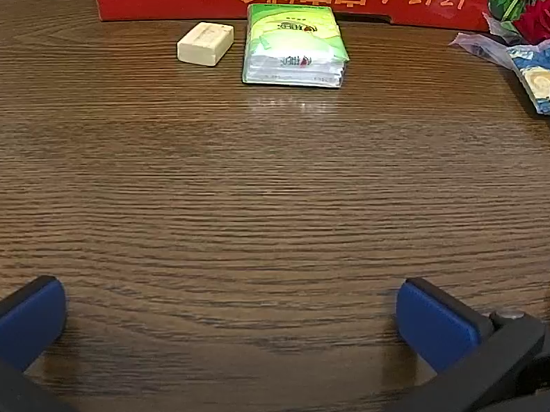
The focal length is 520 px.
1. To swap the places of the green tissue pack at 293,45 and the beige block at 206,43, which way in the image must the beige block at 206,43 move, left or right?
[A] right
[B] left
[A]
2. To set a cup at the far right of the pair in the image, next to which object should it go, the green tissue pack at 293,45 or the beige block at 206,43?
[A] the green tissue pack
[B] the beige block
[A]
